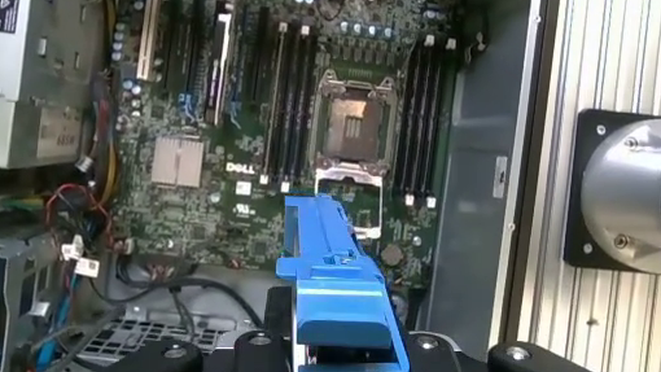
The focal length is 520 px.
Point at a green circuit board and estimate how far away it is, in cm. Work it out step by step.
Location: (266, 78)
Edges: (116, 91), (448, 126)
Apparent span = √((448 - 116)² + (126 - 91)²) = 334 px
True span ≈ 30.9 cm
Distance = focal length · true span / apparent span = 520 · 30.9 / 334 = 48.1 cm
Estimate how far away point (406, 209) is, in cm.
48.4
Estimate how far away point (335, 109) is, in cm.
47.8
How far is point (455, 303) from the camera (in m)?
0.417
